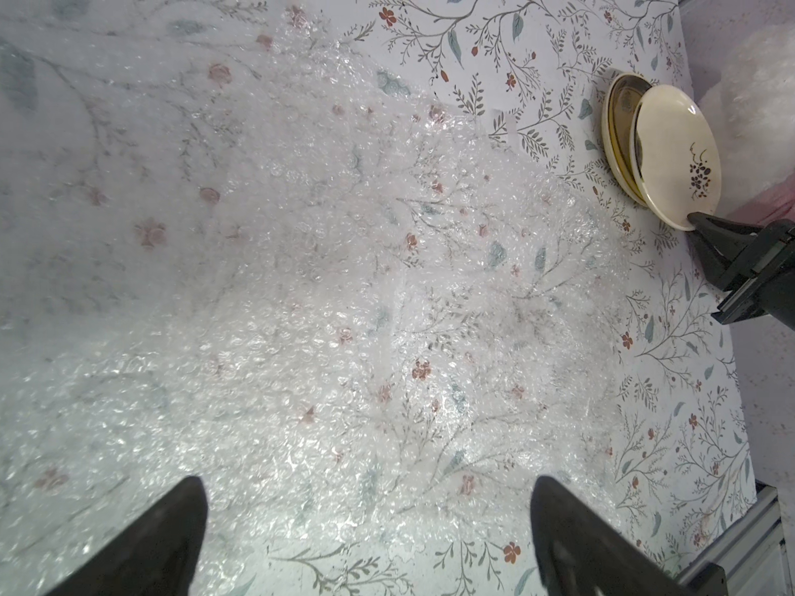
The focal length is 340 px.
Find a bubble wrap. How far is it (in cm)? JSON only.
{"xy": [344, 349], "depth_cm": 23.0}
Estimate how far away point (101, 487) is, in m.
0.169
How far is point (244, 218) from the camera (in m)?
0.209
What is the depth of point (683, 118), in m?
0.409
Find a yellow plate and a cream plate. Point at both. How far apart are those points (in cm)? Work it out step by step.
Yellow plate: pixel (628, 87), depth ≈ 39.3 cm
Cream plate: pixel (675, 161), depth ≈ 40.5 cm
Gap in the image plane ≈ 10.0 cm
Depth gap = 40.5 − 39.3 = 1.2 cm
Total distance = √(gap in the image plane² + depth gap²) = √(10.0² + 1.2²) = 10.1 cm
